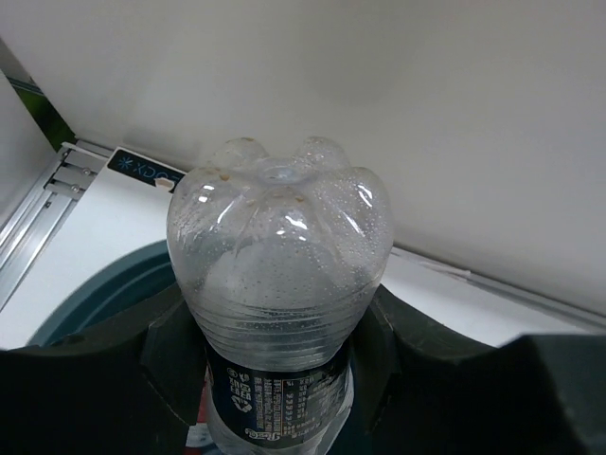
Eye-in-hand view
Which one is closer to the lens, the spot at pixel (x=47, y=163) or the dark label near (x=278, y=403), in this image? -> dark label near (x=278, y=403)
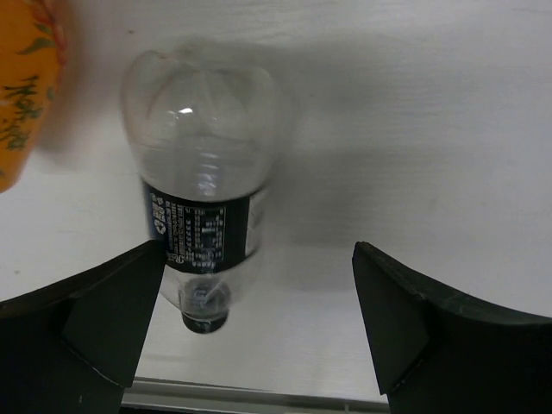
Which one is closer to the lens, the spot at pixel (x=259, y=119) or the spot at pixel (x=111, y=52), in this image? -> spot at pixel (x=259, y=119)
